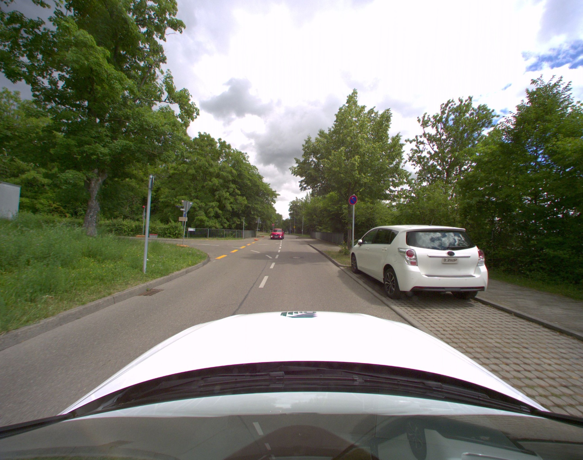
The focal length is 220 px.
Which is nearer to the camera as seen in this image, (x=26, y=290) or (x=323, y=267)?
(x=26, y=290)

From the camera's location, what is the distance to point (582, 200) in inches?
240

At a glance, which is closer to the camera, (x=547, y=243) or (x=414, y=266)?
(x=414, y=266)

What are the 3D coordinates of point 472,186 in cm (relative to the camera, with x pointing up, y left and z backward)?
(162, -693, -855)

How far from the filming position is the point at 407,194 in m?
11.9

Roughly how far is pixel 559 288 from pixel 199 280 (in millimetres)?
9385

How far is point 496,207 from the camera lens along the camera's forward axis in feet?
25.7

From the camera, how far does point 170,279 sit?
254 inches

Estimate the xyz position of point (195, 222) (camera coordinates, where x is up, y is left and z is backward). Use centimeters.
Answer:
(69, 1141, -2475)

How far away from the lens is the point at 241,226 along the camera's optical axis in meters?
32.9

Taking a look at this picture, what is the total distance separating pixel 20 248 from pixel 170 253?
491cm

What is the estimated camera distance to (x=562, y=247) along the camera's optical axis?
5676 mm

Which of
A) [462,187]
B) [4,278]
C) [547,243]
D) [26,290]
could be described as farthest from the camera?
[462,187]

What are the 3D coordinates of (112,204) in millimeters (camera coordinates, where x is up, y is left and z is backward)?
(1222, 9377, -11155)

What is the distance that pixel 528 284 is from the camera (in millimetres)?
5741

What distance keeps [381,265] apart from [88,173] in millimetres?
11630

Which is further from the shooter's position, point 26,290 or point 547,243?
point 547,243

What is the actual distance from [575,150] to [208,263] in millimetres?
11749

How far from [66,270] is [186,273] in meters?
3.47

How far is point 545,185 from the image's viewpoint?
6.01 m

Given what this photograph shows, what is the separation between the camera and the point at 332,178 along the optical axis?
10.1 m

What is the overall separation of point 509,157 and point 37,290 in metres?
11.9

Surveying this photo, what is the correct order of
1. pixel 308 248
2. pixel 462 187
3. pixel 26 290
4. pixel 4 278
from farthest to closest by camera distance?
pixel 308 248, pixel 462 187, pixel 4 278, pixel 26 290
